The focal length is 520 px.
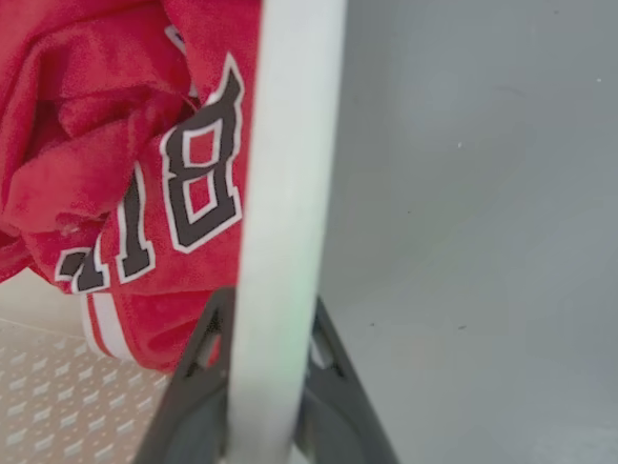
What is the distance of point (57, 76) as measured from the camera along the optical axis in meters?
0.17

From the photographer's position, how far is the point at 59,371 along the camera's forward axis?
241 millimetres

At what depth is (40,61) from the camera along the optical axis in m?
0.17

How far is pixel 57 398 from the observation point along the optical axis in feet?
0.73

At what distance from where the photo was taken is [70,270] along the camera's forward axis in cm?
20.0

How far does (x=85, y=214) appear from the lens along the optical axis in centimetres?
18.4

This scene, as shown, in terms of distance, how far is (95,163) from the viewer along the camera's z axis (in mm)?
179

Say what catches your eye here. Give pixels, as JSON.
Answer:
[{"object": "handle bar", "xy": [289, 108]}]
